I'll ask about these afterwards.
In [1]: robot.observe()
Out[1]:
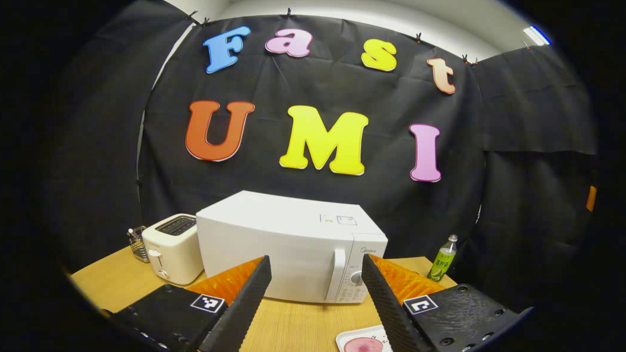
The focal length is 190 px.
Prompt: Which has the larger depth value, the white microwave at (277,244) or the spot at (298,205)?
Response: The spot at (298,205)

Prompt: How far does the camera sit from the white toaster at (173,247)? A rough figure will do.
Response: 30cm

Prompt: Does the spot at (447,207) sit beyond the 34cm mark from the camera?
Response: Yes

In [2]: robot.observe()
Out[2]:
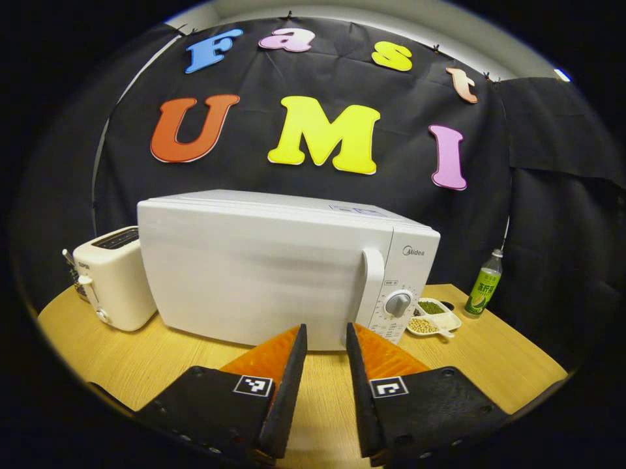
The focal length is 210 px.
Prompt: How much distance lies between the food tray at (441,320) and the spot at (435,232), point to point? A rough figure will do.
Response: 28cm

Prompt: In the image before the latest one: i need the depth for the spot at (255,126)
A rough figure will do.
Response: 70cm

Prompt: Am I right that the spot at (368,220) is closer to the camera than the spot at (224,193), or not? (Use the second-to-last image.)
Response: Yes

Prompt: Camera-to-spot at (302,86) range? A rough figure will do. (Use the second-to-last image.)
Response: 71cm

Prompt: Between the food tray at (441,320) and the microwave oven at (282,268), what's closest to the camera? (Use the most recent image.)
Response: The microwave oven

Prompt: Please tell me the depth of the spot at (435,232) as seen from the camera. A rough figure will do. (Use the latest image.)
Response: 22cm

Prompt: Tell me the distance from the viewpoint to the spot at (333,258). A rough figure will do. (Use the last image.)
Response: 22cm

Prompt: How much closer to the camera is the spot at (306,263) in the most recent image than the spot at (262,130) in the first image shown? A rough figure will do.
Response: 49cm

